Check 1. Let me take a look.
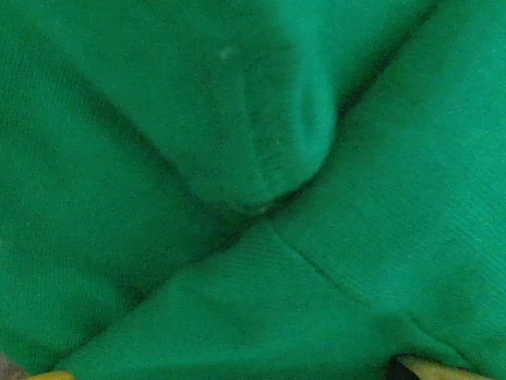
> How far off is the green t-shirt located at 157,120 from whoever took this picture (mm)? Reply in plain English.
The camera's distance to the green t-shirt located at 157,120 comes out to 74 millimetres.
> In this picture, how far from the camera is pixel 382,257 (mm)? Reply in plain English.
The picture puts pixel 382,257 at a depth of 73 millimetres.
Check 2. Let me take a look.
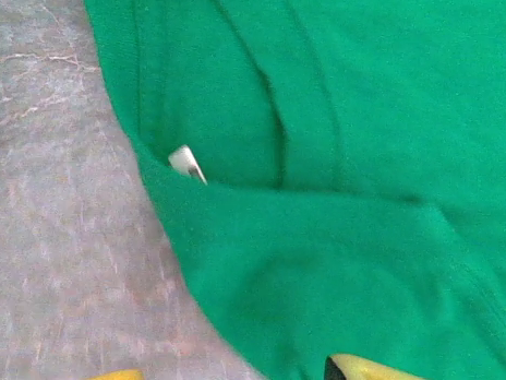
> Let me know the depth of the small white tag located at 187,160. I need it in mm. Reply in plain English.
The small white tag located at 187,160 appears at a camera distance of 155 millimetres.
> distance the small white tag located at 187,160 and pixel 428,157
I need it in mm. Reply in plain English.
Going straight from the small white tag located at 187,160 to pixel 428,157 covers 91 millimetres.
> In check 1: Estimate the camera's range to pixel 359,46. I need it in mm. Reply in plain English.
The camera is separated from pixel 359,46 by 77 millimetres.
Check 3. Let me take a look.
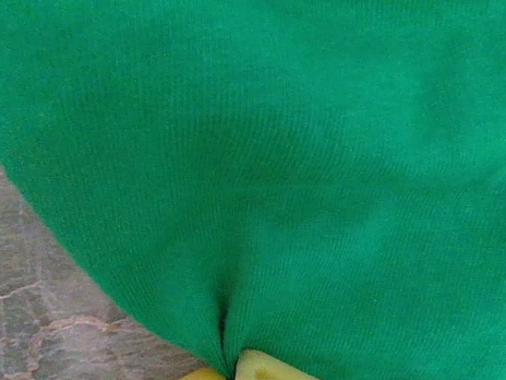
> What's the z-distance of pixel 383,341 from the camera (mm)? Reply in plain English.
The distance from the camera to pixel 383,341 is 92 millimetres.
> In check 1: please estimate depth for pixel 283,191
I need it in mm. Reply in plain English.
As far as I can tell, pixel 283,191 is 75 millimetres from the camera.
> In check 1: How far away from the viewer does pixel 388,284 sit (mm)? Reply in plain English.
The z-distance from the camera to pixel 388,284 is 74 millimetres.
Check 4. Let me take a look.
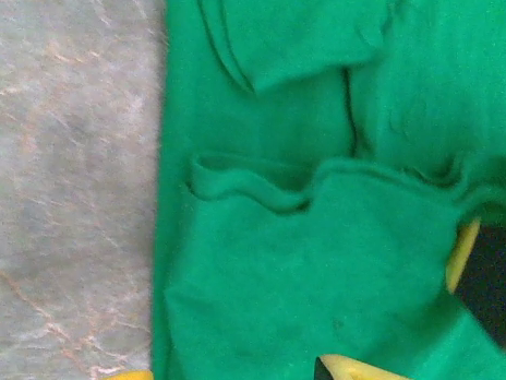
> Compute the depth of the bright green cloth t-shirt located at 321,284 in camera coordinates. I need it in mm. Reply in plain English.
From where the picture was taken, the bright green cloth t-shirt located at 321,284 is about 195 millimetres away.
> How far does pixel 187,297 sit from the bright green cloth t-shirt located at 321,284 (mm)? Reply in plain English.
A straight line from the bright green cloth t-shirt located at 321,284 to pixel 187,297 would be 64 millimetres long.
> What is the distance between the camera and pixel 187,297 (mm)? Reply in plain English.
From the viewpoint of this photo, pixel 187,297 is 168 millimetres away.
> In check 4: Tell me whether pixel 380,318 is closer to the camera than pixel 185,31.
Nope
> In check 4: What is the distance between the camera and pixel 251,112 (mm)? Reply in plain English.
As far as I can tell, pixel 251,112 is 191 millimetres from the camera.
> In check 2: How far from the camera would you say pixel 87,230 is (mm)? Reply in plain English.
The depth of pixel 87,230 is 153 millimetres.
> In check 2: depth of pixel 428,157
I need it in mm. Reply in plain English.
Pixel 428,157 is at a depth of 167 millimetres.
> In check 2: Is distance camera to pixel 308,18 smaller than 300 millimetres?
Yep
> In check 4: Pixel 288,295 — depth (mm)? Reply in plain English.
From where the picture was taken, pixel 288,295 is about 190 millimetres away.
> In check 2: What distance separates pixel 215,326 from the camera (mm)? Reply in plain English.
From where the picture was taken, pixel 215,326 is about 162 millimetres away.
